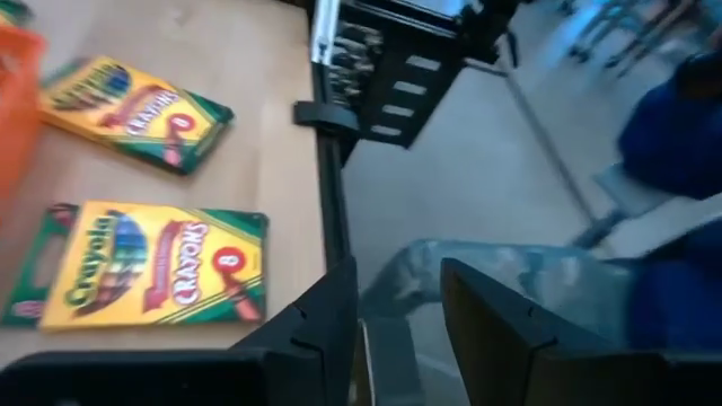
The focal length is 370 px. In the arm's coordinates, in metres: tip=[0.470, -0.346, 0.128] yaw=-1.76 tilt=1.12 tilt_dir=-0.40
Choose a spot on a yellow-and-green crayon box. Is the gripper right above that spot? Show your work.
Yellow-and-green crayon box: pixel (111, 103)
Going straight down, the gripper lands at: (295, 382)
Error right in the picture ≈ -0.149 m
Error up in the picture ≈ 0.153 m
Picture right, in the arm's axes = (cos(yaw), sin(yaw)) = (cos(-1.76), sin(-1.76)) = (-0.188, -0.982)
Picture up, in the arm's axes = (-sin(yaw), cos(yaw)) = (0.982, -0.188)
Move = error right * picture right + error up * picture up = -0.149 * (-0.188, -0.982) + 0.153 * (0.982, -0.188) = (0.178, 0.118) m
New position = tip + move = (0.470, -0.346) + (0.178, 0.118) = (0.648, -0.228) m
Distance to move = sqrt(0.178^2 + 0.118^2) = 0.214 m
Lined up (within 0.02 m)? 0.214 >= 0.02, so no
